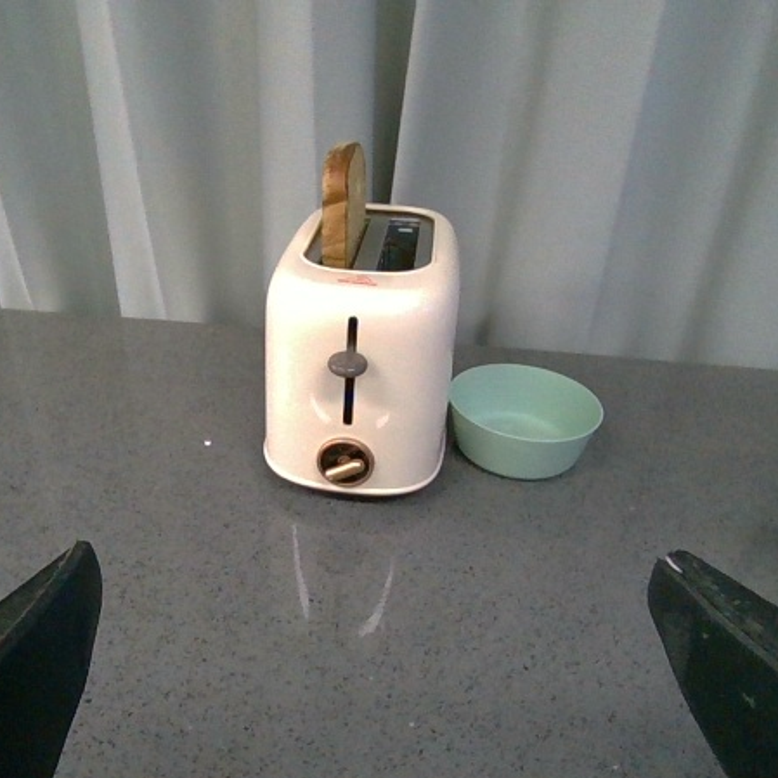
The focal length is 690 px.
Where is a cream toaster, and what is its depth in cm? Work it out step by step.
Location: (361, 337)
Opposite edges: (266, 340), (451, 357)
Size in pixels = √((451 − 266)² + (357 − 340)²) = 186 px
Real size ≈ 12.2 cm
Distance from the camera = focal length × real size ÷ size in pixels = 690 × 12.2 ÷ 186 = 45.3 cm
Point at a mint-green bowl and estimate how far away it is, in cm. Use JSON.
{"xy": [534, 442], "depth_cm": 49.4}
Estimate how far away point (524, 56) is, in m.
0.597
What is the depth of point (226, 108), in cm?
67.3
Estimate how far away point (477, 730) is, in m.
0.348
